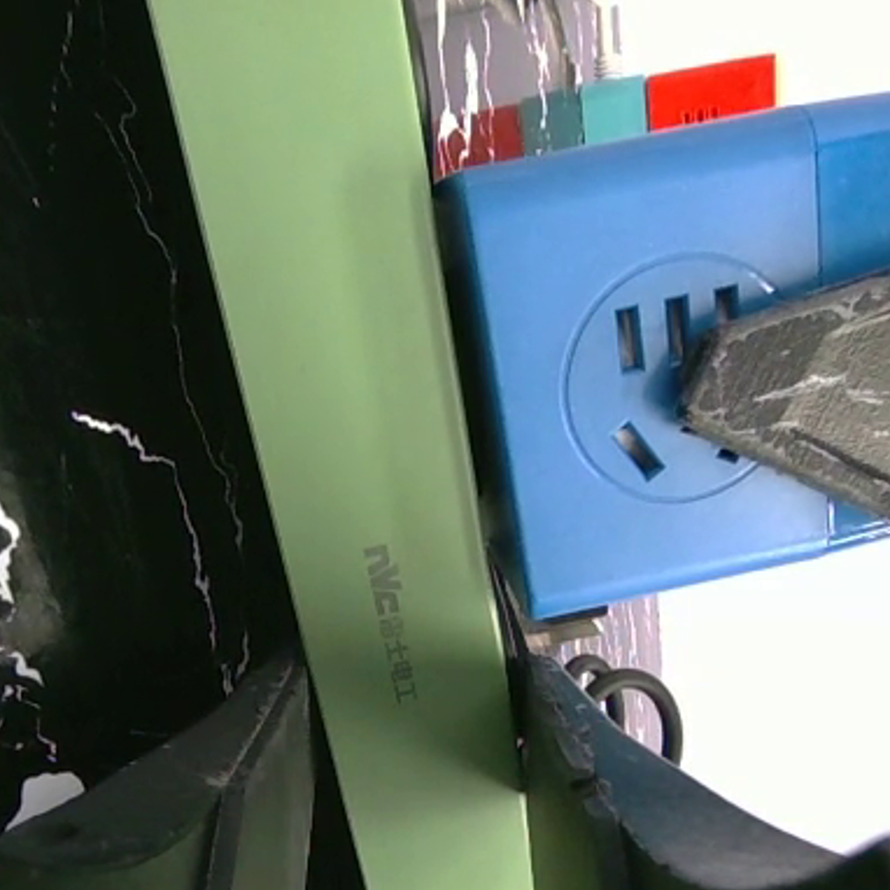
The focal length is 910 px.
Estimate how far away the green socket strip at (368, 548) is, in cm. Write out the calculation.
True size ≈ 2.7 cm
Opposite edges: (284, 568), (479, 522)
Size in the image = √((479 - 284)² + (568 - 522)²) = 200 px
Distance from the camera = focal length × true size / size in the image = 910 × 2.7 / 200 = 12.3 cm
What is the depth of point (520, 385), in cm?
11.7
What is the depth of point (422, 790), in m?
0.14
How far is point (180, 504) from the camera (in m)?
0.14
